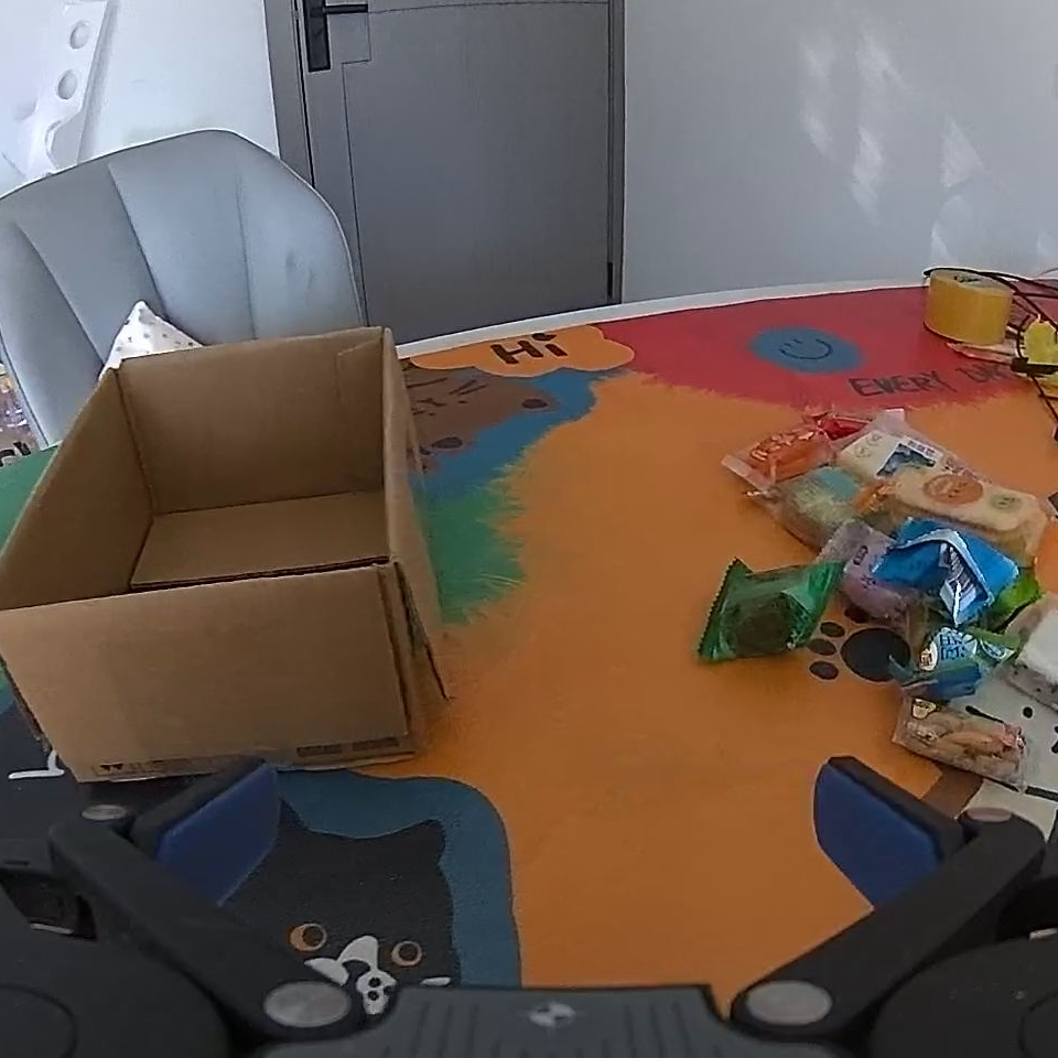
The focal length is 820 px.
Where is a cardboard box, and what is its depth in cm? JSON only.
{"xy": [244, 624], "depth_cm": 25.0}
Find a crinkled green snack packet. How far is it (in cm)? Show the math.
Location: (765, 614)
Opposite edges: (768, 654), (769, 571)
Size in pixels = sqrt((769 - 768)^2 + (654 - 571)^2) = 83 px
True size: about 3.6 cm
Depth = focal length * true size / size in pixels = 820 * 3.6 / 83 = 35.6 cm
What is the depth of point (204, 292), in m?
0.913
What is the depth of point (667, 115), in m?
1.703
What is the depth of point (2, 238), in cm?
68.6
